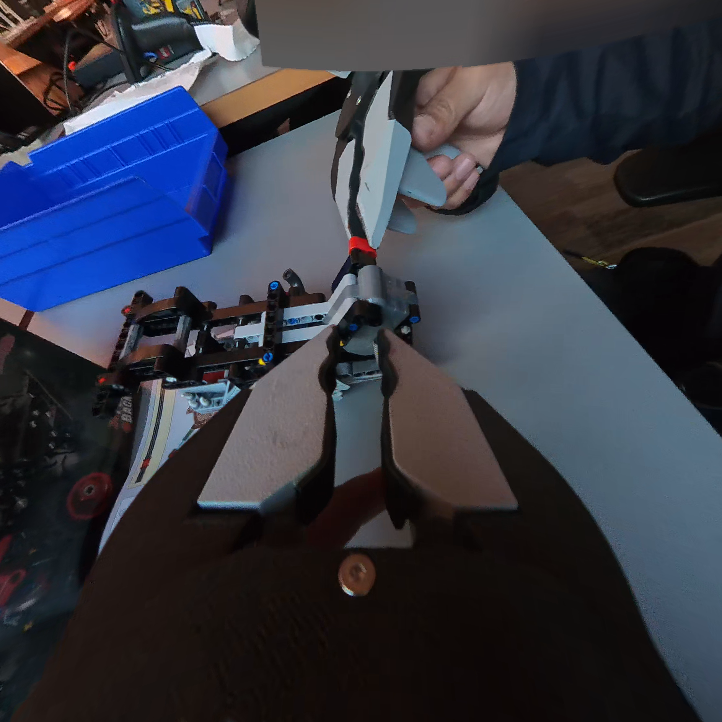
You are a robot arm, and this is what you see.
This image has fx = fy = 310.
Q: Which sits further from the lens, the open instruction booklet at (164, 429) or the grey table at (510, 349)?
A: open instruction booklet
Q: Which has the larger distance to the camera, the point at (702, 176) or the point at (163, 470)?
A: point at (702, 176)
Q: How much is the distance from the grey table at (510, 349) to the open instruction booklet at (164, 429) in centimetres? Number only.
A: 27.4
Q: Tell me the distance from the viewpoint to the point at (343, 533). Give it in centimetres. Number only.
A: 17.3
